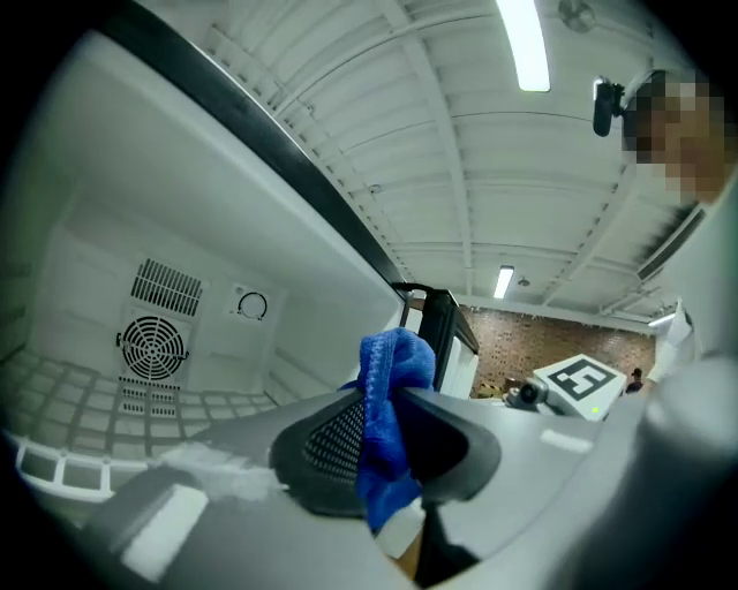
**What is the depth value of point [483, 335]? Use cm.**
About 331.5 cm

**How far is point [381, 415] from point [471, 180]? Use cm.**
About 217.6 cm

**Point [381, 415] and point [471, 180]: which one is nearer to the camera?**
Point [381, 415]

**Of point [392, 345] and point [286, 191], is the latter farther from the camera?**
No

**For this image, determine the depth of point [376, 179]. Use cm.**
About 187.5 cm

**Please give distance of point [376, 179] from point [286, 191]. Use cm.**
About 231.1 cm

**Depth estimate for point [419, 406], please. Use cm.**
About 8.3 cm

**How far is point [392, 345] to point [419, 406]? Use cm.**
About 3.8 cm

